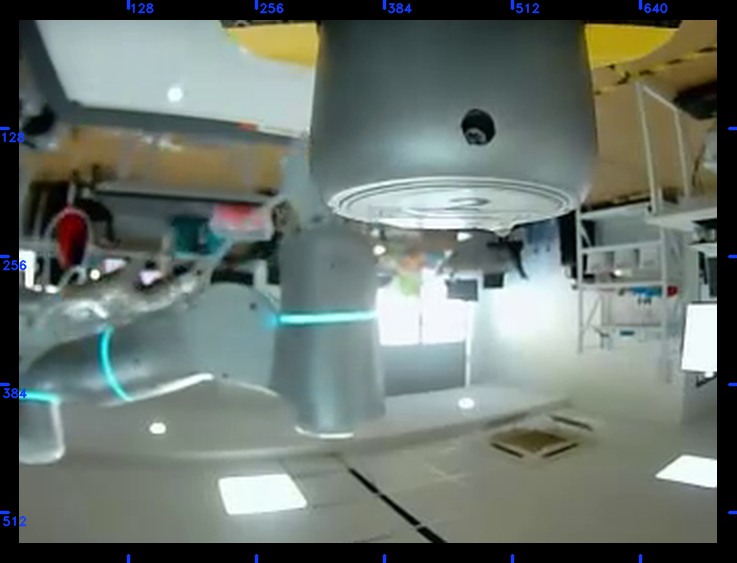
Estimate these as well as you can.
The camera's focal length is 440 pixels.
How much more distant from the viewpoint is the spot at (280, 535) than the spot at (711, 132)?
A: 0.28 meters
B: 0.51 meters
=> B
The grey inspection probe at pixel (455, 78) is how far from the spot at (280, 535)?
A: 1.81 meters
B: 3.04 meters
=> B
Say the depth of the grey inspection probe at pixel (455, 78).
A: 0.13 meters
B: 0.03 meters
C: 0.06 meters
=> C
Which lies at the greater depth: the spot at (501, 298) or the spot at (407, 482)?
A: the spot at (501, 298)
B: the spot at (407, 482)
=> A
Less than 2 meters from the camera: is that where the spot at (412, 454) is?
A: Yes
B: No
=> B
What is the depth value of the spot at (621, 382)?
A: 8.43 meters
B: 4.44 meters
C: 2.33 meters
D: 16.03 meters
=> B
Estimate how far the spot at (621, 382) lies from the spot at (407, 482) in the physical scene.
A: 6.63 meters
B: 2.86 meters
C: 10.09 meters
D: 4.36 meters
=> B
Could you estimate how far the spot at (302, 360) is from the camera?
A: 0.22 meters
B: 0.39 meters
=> B
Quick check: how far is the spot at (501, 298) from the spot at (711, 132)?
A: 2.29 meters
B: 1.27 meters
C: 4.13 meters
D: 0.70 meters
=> C
